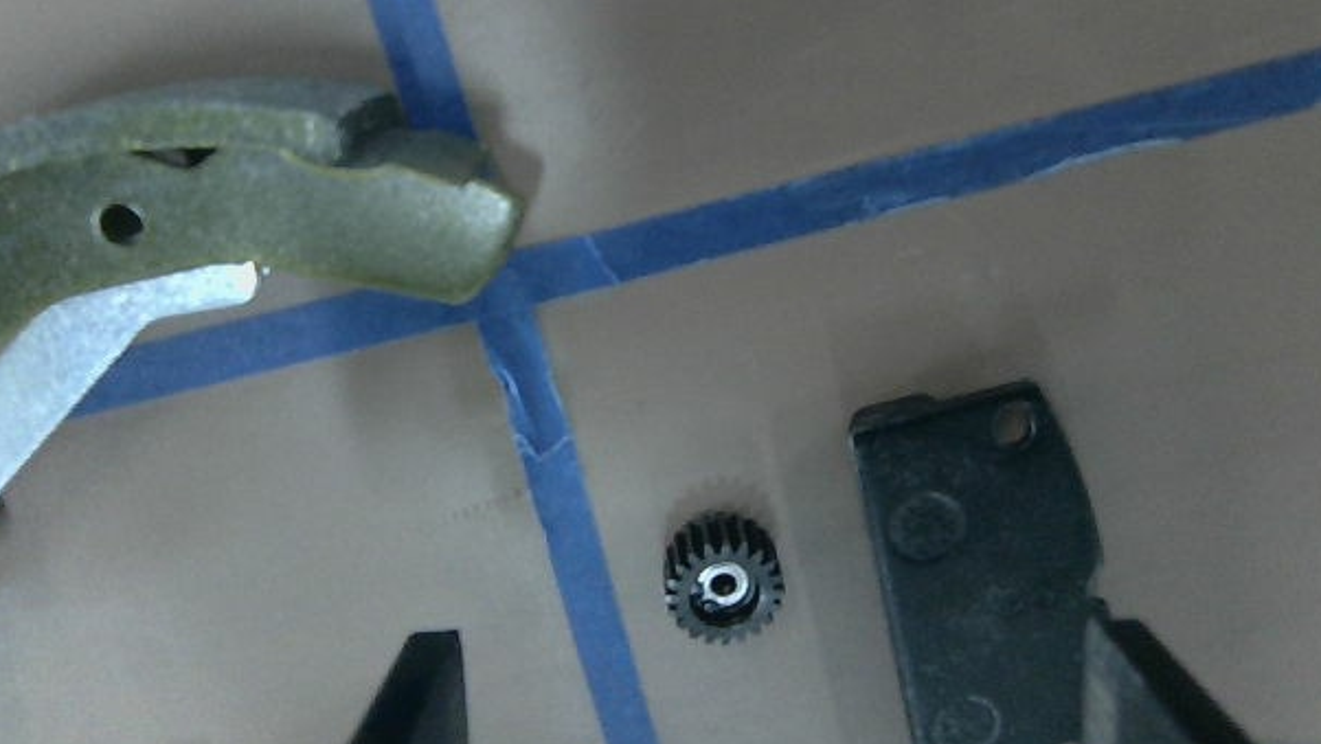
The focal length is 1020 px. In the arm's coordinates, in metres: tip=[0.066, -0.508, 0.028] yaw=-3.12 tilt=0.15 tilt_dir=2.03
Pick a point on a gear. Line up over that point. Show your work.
Gear: at (723, 584)
Going straight down, the gripper lands at: (748, 563)
Offset right in the picture ≈ -0.005 m
Offset up in the picture ≈ -0.005 m
Picture right, in the arm's axes = (cos(yaw), sin(yaw)) = (cos(-3.12), sin(-3.12)) = (-1.000, -0.022)
Picture up, in the arm's axes = (-sin(yaw), cos(yaw)) = (0.022, -1.000)
Move = offset right × picture right + offset up × picture up = -0.005 × (-1.000, -0.022) + (-0.005) × (0.022, -1.000) = (0.005, 0.005) m
Target = tip + move = (0.066, -0.508) + (0.005, 0.005) = (0.071, -0.503) m
Distance to move = √(0.005² + 0.005²) = 0.007 m
Lined up already (within 0.02 m)? 0.007 < 0.02, so yes
